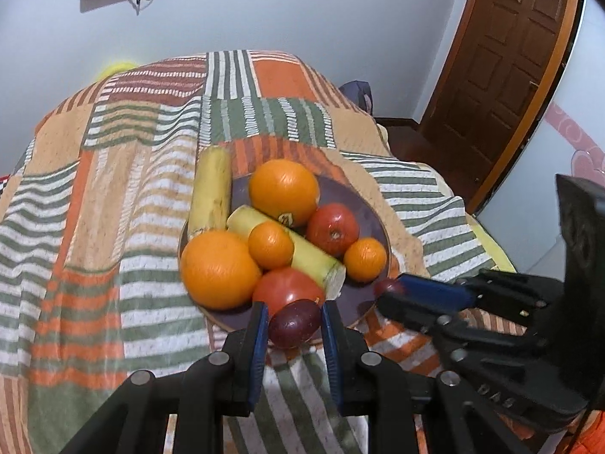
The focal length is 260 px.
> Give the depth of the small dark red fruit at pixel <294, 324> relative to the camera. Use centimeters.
Around 11.0 cm
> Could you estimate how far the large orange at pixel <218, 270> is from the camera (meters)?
Around 0.172 m
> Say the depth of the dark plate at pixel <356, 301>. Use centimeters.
Around 20.9 cm
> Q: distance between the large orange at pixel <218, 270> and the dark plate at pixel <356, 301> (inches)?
Around 4.4 in
